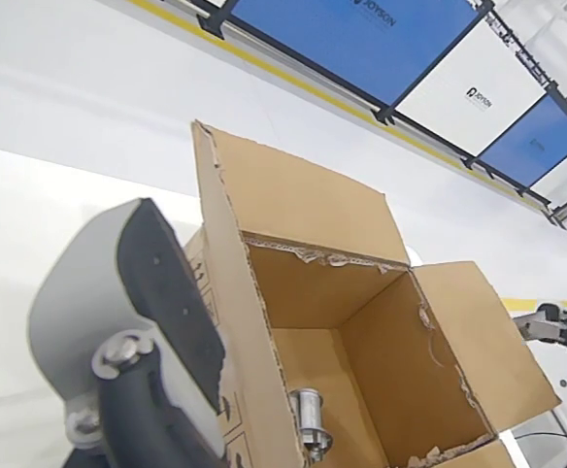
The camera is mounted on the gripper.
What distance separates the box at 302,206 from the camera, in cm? 52.1
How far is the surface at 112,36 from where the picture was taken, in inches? 79.2
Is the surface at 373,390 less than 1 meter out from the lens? yes
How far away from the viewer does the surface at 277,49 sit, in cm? 279.6
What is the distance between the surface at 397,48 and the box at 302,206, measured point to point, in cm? 280.3
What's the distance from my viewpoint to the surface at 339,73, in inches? 119.0
